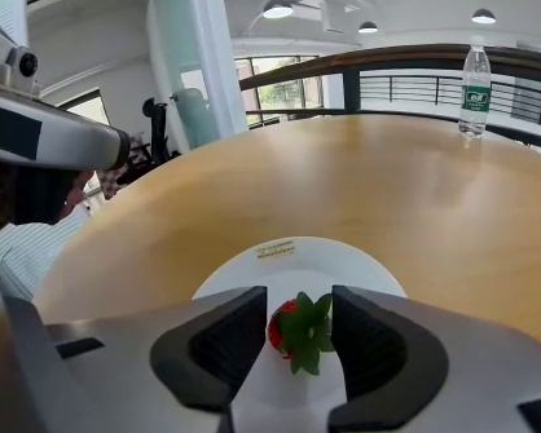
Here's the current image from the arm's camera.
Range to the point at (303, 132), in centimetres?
approx. 51.4cm
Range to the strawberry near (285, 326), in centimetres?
approx. 10.8cm
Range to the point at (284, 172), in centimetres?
approx. 31.9cm
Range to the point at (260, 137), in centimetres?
approx. 56.1cm
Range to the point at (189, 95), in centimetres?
approx. 129.6cm
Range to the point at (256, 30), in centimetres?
approx. 320.9cm
